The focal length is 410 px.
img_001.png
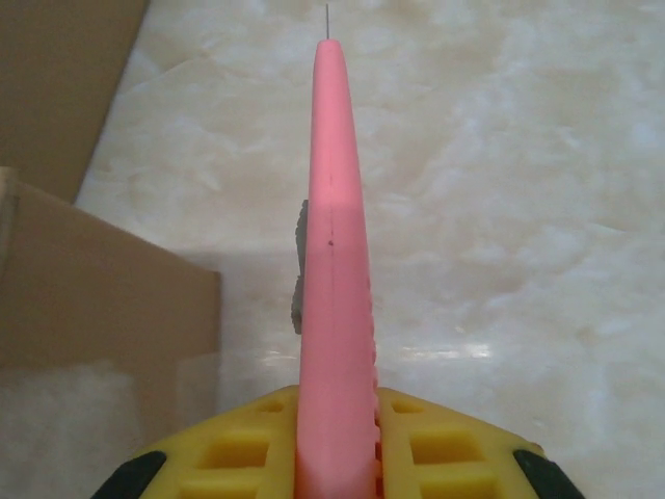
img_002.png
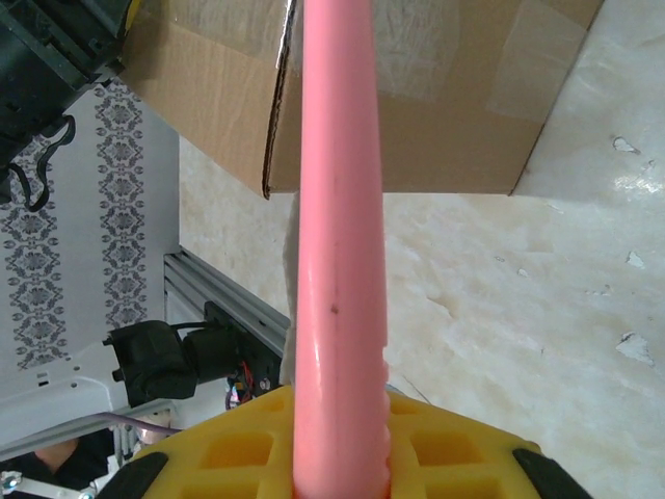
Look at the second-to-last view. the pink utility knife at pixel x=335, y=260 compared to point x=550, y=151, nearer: the pink utility knife at pixel x=335, y=260
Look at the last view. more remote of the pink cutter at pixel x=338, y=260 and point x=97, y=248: point x=97, y=248
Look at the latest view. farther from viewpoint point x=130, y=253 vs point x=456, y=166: point x=130, y=253
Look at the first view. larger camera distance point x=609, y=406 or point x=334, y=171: point x=609, y=406
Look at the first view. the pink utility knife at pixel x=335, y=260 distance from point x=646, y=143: 11in
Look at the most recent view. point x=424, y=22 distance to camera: 6in
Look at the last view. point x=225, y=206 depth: 21in
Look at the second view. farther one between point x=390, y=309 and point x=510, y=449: point x=390, y=309
